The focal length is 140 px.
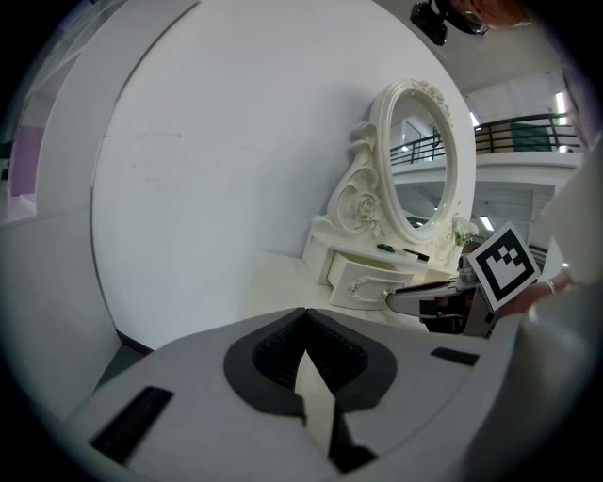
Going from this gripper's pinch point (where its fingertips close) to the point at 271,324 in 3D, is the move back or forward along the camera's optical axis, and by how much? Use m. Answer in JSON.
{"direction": "back", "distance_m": 0.029}

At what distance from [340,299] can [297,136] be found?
1.294ft

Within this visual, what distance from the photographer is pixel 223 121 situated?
281 mm

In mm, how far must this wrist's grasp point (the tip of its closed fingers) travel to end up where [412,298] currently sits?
136

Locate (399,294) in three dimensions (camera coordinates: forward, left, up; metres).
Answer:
(0.169, -0.134, -0.076)

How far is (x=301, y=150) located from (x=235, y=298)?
0.470 m

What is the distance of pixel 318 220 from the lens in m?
0.345

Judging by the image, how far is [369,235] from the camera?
0.388 metres

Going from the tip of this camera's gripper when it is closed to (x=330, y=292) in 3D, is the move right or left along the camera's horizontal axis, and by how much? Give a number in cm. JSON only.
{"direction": "right", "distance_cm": 4.1}

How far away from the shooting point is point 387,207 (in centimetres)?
36.9

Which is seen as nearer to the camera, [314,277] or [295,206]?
[314,277]

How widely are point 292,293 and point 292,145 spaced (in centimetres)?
35.4

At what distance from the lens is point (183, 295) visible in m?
0.359

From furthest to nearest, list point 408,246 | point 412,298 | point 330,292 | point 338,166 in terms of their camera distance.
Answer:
point 408,246 > point 338,166 > point 330,292 > point 412,298

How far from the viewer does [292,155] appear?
1.117 ft

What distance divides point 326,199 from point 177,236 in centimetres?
43.4

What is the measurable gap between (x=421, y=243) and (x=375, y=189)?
0.299 m

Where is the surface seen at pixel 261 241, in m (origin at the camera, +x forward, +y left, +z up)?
(0.375, 0.112, -0.004)

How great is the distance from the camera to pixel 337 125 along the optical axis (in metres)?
0.341

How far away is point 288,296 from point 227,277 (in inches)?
10.17

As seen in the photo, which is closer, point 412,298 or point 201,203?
point 412,298

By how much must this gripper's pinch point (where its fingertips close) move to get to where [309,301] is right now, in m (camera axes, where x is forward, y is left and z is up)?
(0.094, -0.002, -0.040)

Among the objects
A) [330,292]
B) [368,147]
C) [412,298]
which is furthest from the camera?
[368,147]

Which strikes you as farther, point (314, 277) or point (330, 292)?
point (314, 277)

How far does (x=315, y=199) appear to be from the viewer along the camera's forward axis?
37.8 centimetres

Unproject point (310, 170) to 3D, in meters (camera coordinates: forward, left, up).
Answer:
(0.359, -0.020, 0.186)

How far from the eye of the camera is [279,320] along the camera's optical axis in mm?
87
